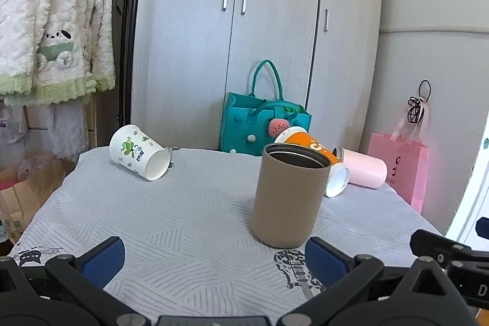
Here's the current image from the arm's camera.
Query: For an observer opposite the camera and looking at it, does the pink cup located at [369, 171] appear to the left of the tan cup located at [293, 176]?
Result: Yes.
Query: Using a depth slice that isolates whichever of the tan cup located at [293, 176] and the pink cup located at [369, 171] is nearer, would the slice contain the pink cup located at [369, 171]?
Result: No.
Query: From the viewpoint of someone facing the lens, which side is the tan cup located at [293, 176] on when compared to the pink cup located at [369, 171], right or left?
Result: Right.
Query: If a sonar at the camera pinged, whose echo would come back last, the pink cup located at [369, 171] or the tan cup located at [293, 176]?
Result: The pink cup.
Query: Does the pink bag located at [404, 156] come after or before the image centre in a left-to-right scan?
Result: After.
